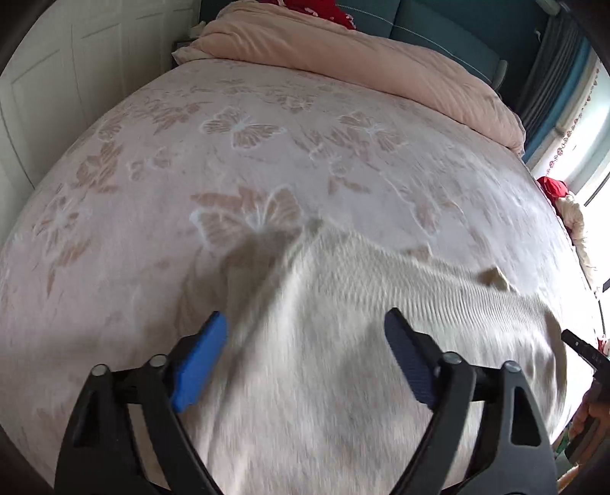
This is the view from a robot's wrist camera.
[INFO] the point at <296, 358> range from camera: 6.0 inches
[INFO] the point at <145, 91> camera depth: 13.6 inches
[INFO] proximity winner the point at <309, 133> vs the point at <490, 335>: The point at <490, 335>
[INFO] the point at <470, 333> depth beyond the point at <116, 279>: 1.5 inches
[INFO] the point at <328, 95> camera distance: 18.4 inches
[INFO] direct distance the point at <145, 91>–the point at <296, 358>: 23.1 inches
